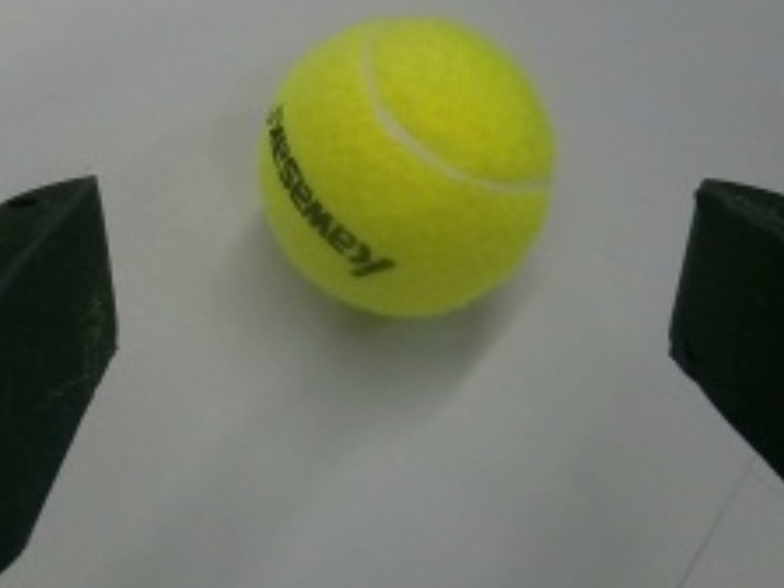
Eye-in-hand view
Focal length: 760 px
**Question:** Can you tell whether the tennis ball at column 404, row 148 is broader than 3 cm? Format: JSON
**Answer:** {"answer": true}

